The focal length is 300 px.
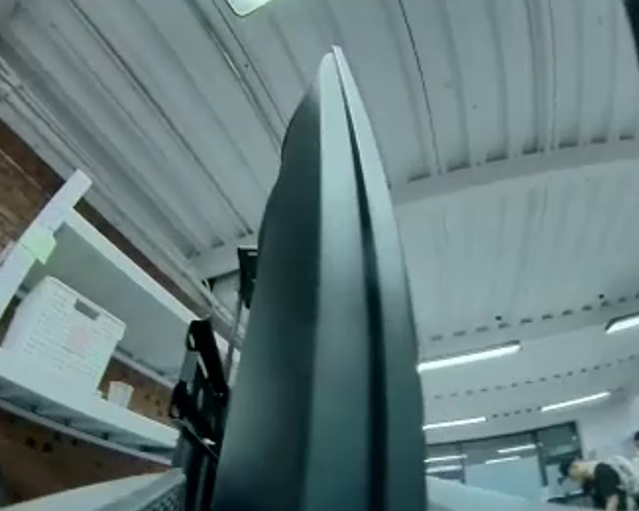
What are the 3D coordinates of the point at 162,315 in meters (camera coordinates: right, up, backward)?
(-0.567, -0.203, -0.958)

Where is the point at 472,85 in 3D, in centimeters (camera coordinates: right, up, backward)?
(79.1, 88.5, -143.8)

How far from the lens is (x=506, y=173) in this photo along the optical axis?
1.60m

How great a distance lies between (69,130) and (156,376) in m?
1.59

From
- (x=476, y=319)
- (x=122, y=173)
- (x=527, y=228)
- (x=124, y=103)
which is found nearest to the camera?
(x=124, y=103)

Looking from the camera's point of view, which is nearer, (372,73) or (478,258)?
(372,73)

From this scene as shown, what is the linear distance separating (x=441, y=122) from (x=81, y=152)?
6.675 feet

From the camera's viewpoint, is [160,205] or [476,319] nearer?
[160,205]

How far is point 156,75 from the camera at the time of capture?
1329 millimetres

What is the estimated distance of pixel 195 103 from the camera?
1467mm

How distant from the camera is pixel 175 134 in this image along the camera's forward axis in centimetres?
156.6

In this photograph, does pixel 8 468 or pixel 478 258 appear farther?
pixel 478 258

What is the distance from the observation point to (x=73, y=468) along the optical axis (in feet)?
2.50

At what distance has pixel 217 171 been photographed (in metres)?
1.76

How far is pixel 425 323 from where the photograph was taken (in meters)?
2.87

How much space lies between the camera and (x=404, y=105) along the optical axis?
153.5 cm

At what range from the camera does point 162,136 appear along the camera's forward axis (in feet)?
5.15

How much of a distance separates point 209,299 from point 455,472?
6022 millimetres

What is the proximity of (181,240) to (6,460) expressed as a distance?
177.3cm

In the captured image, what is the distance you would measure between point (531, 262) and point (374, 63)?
1.94 metres

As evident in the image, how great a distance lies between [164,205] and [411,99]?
162.3 cm

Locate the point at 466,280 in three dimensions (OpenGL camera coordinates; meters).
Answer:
(1.237, -0.169, -2.435)

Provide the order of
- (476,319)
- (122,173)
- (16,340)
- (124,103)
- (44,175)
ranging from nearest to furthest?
(16,340) < (44,175) < (124,103) < (122,173) < (476,319)
